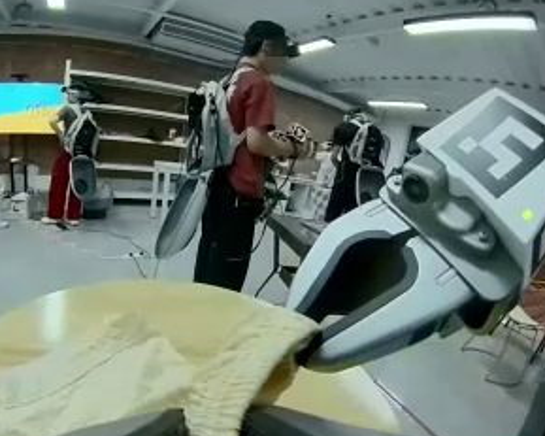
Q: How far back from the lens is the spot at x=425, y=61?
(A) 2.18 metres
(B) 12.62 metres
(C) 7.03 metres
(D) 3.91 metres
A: D
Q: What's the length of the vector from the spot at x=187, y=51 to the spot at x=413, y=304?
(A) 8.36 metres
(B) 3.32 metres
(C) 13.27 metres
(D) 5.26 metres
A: D
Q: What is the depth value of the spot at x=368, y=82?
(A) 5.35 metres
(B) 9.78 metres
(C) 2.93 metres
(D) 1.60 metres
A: A
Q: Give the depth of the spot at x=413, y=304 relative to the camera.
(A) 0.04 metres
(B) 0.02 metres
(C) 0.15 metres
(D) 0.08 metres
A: C
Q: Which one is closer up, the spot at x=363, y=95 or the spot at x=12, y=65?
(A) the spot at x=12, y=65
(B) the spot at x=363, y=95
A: A
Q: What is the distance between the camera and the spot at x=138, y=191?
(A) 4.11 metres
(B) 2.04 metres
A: A
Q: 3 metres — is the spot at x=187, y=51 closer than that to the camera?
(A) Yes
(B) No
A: B
